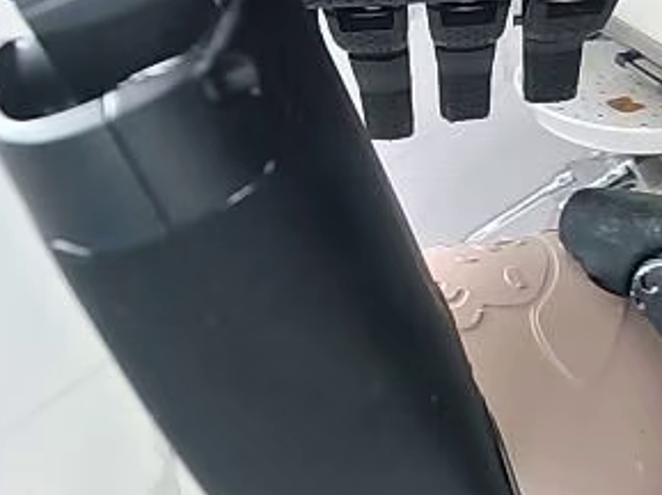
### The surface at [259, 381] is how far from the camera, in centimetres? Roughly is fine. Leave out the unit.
7

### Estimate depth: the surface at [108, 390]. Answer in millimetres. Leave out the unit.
653

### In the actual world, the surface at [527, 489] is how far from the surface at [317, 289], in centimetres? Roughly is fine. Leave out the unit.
11

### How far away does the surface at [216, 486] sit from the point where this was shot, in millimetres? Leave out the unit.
78

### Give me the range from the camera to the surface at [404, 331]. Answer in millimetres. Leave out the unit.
73

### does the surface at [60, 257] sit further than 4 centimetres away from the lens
Yes.

